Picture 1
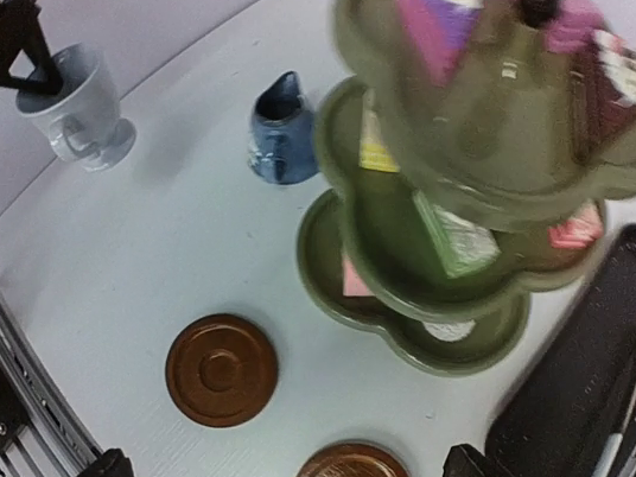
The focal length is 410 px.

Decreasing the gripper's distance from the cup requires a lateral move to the left.
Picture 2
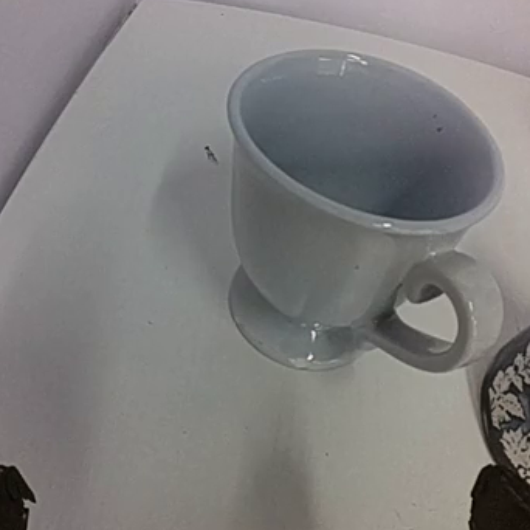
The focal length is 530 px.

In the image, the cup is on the right.
